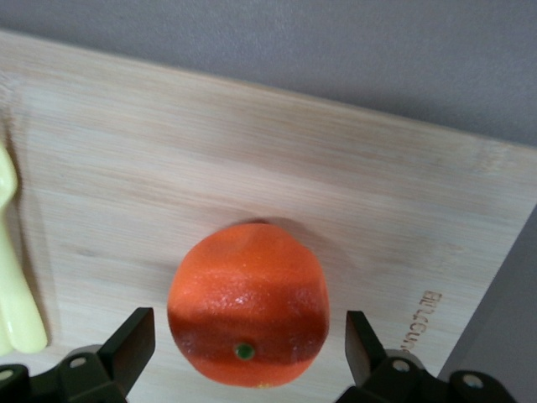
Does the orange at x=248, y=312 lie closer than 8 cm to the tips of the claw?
yes
